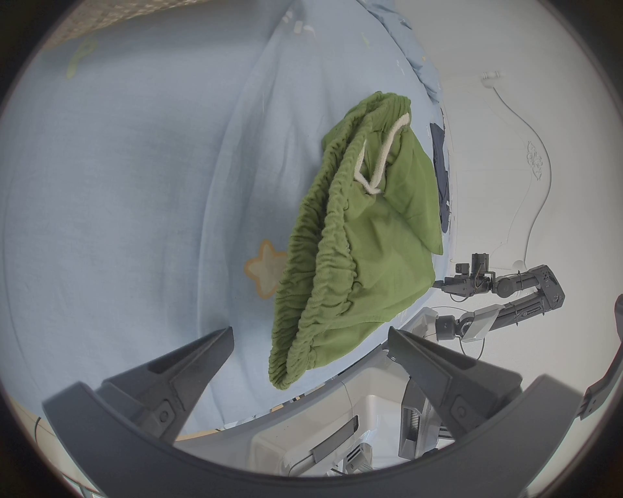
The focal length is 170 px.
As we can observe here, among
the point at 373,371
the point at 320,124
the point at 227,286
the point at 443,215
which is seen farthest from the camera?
the point at 443,215

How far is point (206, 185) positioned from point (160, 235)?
0.036m

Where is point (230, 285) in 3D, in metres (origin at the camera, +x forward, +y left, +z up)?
(0.095, 0.049, -0.022)

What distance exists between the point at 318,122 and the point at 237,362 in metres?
0.202

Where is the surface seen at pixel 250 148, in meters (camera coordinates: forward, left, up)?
(0.093, 0.039, 0.064)

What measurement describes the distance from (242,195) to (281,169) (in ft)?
0.115

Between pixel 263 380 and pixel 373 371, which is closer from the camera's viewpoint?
pixel 263 380

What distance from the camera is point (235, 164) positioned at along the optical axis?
8.9cm

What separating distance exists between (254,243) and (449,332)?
2.069 feet

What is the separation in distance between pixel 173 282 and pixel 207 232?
0.108 feet

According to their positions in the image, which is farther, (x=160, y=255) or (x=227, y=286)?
(x=227, y=286)

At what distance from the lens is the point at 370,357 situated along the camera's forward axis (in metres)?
0.247

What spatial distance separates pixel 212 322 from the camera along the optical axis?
87mm

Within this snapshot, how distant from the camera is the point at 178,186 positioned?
7.1cm

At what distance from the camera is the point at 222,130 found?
0.080m

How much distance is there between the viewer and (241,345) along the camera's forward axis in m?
0.100

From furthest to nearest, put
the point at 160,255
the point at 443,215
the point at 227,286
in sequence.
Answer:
the point at 443,215 > the point at 227,286 > the point at 160,255

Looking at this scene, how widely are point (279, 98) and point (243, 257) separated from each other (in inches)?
4.74

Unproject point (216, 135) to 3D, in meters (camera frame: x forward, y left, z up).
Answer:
(0.078, 0.055, 0.067)

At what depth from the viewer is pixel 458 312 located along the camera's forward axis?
2.097ft

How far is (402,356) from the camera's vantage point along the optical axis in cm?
7.6

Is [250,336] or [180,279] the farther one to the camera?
[250,336]

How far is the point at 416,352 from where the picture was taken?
0.065m
